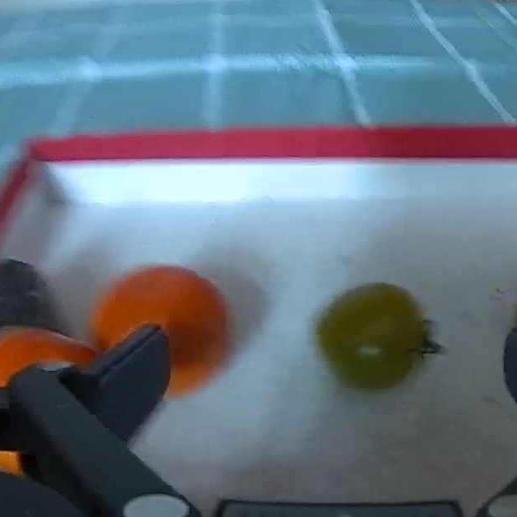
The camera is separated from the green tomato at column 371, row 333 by 181 mm.
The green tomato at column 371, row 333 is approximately 32 mm in width.
